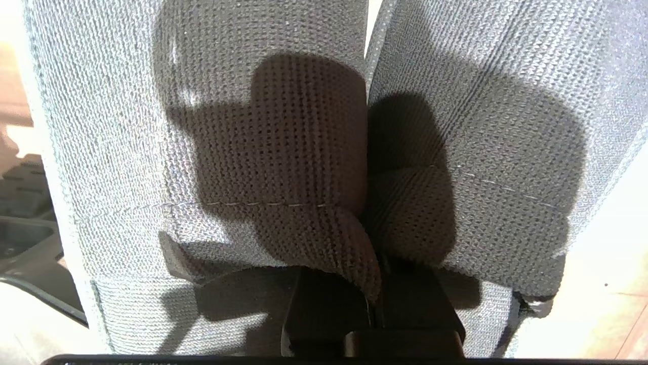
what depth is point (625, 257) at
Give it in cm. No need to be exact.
Looks like 50 cm.
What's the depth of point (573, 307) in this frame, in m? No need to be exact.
The camera is 0.53 m from point (573, 307).
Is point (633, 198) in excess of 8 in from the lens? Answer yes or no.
Yes
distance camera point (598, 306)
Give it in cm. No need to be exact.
The depth is 53 cm.
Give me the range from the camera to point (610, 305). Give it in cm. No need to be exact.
It's roughly 53 cm from the lens.
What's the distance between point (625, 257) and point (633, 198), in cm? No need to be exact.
About 10 cm apart.
